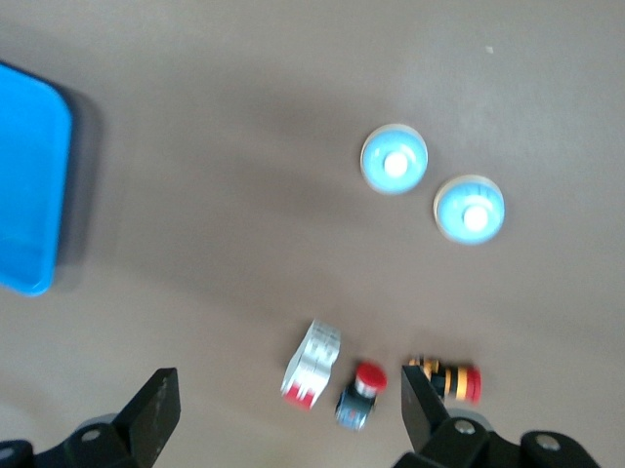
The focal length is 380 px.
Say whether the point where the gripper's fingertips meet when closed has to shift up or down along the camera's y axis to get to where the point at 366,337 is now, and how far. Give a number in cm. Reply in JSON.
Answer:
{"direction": "down", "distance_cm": 5.9}

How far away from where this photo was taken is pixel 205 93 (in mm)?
382

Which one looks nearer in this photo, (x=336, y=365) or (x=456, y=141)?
(x=456, y=141)

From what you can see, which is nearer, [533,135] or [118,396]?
[533,135]

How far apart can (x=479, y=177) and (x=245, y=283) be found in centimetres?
27.7

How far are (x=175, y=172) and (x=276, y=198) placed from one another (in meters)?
0.117

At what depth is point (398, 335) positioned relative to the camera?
429 millimetres

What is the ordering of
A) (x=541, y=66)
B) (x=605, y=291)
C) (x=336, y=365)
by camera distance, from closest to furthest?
(x=541, y=66) < (x=605, y=291) < (x=336, y=365)

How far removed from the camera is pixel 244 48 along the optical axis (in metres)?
0.363

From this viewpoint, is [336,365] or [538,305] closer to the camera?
[538,305]

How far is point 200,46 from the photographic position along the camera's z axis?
1.211 ft

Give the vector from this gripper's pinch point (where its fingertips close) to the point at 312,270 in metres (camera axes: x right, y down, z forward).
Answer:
(0.009, -0.021, 0.259)

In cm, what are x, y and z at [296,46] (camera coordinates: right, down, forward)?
(-1.8, -17.9, 35.5)

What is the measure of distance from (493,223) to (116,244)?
420 mm

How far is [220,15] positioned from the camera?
358 mm

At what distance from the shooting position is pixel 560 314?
1.275 ft

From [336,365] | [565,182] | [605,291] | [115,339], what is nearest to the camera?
[565,182]

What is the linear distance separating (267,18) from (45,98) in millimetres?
264

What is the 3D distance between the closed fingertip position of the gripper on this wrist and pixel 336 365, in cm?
31.0

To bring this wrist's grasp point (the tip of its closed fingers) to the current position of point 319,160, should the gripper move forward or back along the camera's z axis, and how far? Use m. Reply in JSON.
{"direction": "forward", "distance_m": 0.220}

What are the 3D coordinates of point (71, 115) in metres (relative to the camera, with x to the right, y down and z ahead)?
(-0.270, -0.133, 0.415)

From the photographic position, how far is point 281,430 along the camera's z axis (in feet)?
1.655

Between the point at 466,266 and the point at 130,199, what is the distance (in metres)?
0.380

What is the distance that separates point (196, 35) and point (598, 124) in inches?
14.98

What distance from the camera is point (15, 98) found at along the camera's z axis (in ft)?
1.369

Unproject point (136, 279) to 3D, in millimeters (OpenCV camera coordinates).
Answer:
(-223, 55, 469)

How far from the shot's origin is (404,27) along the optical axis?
1.099ft
